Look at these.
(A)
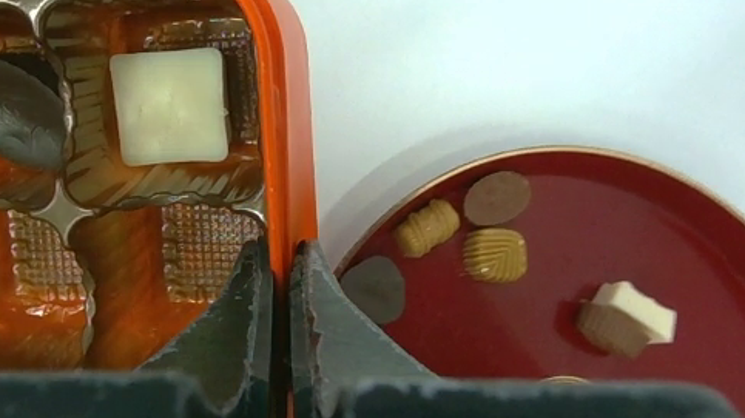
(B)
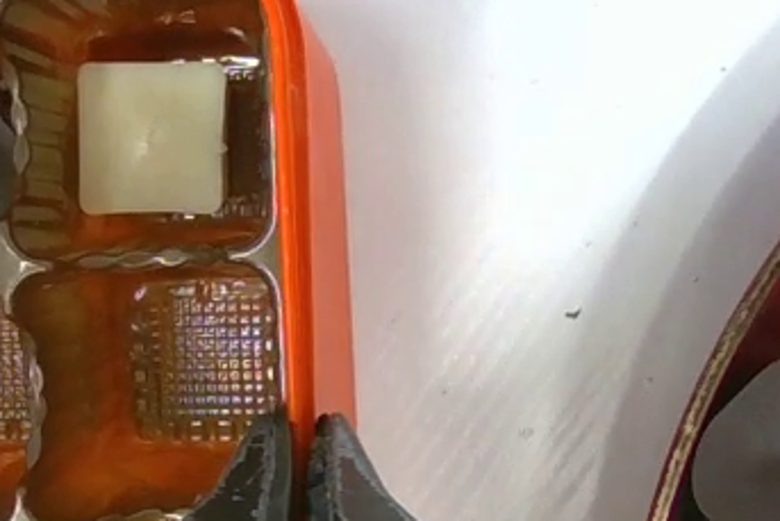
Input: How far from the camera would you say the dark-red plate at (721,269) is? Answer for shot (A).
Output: Approx. 36 cm
